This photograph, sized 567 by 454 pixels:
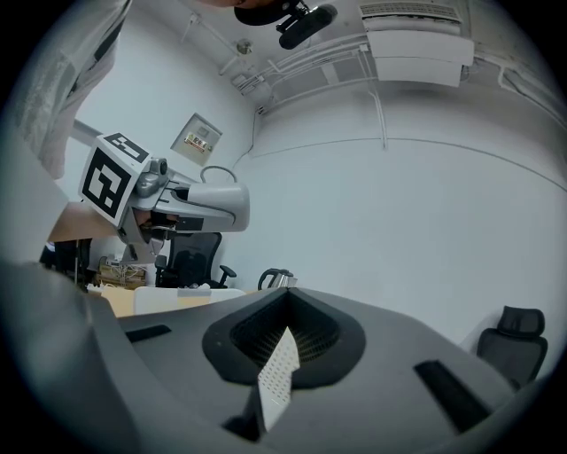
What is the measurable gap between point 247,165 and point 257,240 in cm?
115.6

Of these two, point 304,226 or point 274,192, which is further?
point 274,192

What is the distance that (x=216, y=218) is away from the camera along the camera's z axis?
0.538ft

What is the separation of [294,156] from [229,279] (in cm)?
150.9

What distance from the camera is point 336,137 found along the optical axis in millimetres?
1097

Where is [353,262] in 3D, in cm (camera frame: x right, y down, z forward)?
(43.9, 25.6, 77.6)

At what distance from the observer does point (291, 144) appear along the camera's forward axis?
141.3cm

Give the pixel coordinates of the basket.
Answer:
[276, 377]

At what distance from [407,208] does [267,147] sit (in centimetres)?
167.0

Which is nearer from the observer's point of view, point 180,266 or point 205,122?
point 180,266

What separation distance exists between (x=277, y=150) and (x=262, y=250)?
3.876 feet

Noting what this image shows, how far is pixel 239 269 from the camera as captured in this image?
128.9cm

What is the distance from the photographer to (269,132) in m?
1.750

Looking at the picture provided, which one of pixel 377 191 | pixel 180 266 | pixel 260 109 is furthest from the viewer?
pixel 260 109

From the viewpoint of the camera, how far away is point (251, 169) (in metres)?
1.705

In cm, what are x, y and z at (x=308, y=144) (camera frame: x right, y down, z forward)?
(25.5, -79.6, 126.0)

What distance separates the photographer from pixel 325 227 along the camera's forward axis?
94.1 cm

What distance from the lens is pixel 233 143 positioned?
5.595 feet
